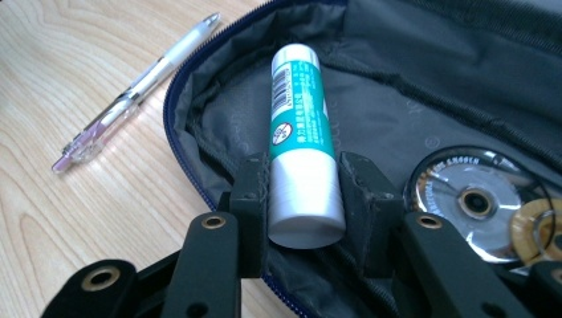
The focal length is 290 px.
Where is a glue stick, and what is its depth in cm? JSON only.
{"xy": [305, 213], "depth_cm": 7.9}
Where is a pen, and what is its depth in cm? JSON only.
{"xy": [82, 149], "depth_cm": 16.9}
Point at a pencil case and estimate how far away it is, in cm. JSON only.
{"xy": [442, 68], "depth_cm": 13.5}
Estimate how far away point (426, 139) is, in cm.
13.3
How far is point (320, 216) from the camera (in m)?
0.08
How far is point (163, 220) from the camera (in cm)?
14.7
